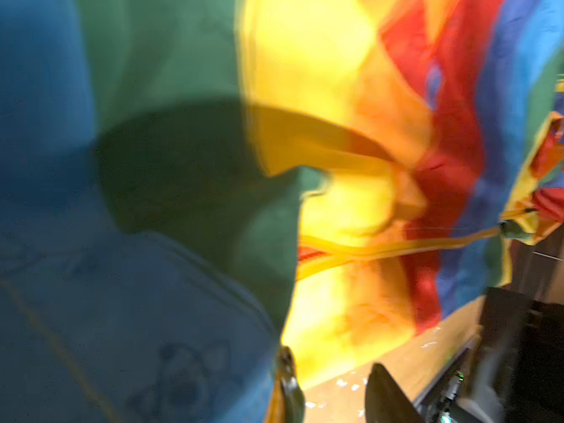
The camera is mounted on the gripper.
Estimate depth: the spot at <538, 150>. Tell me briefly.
About 0.294m.

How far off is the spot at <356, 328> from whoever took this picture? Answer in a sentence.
That's 0.171m.

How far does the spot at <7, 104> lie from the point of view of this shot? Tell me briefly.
Depth: 0.065m.

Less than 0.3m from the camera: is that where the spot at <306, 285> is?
yes

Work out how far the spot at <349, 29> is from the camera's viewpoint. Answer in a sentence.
I'd say 0.107m.

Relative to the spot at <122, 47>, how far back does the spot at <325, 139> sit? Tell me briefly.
About 0.050m further away.

